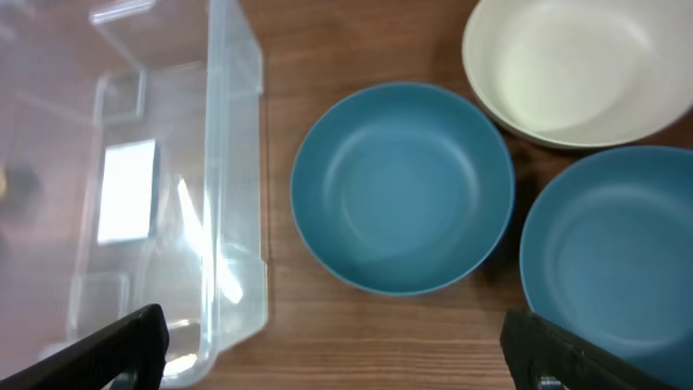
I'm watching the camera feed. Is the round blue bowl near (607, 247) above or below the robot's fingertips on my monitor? above
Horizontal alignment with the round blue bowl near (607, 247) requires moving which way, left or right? right
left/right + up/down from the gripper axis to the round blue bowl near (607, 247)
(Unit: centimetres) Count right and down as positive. 23.5, 10.2
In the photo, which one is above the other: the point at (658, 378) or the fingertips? the fingertips
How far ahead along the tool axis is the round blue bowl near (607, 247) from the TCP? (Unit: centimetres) 19.3
